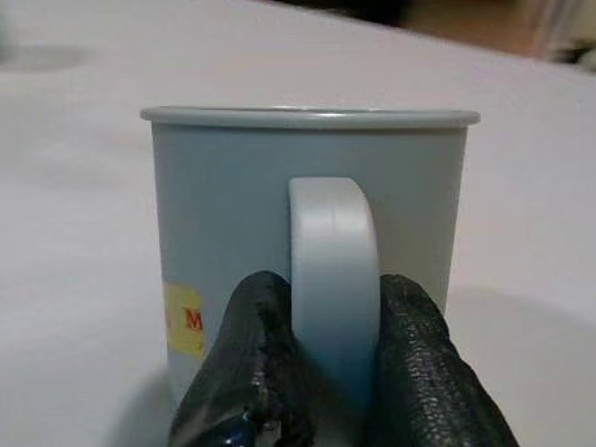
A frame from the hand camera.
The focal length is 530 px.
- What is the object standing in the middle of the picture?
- It is a mug with its handle facing the camera.
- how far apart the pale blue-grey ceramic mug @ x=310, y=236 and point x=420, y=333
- 0.021 m
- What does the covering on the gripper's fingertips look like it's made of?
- It looks like a dark, textured rubber or similar flexible material.
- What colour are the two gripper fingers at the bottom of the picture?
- The gripper fingers are black.
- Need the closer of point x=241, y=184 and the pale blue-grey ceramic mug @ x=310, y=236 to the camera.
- The pale blue-grey ceramic mug @ x=310, y=236
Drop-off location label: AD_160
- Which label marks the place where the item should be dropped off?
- The drop-off location is labelled AD_160.
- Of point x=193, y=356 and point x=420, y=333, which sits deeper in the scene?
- Point x=193, y=356
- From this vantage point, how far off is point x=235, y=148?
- 0.105 m
